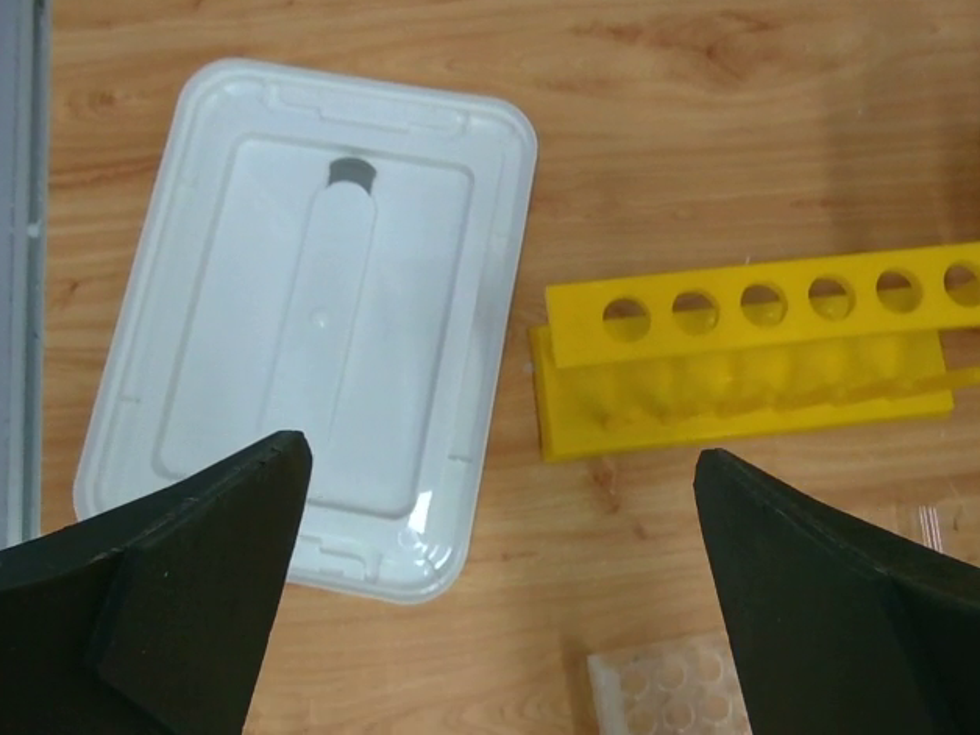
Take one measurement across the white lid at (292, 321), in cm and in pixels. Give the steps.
True span ≈ 21.9 cm
Endpoints: (128, 290), (499, 361)
Span in the image = √((499 − 128)² + (361 − 290)²) = 378 px
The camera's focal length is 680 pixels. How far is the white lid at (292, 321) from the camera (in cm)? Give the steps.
Depth = focal length × true span ÷ span in the image = 680 × 21.9 ÷ 378 = 39.4 cm
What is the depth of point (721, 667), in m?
0.362
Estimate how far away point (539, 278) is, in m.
0.403
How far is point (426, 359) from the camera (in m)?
0.391
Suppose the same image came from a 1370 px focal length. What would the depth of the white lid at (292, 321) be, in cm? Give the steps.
Depth = focal length × true span ÷ span in the image = 1370 × 21.9 ÷ 378 = 79.4 cm
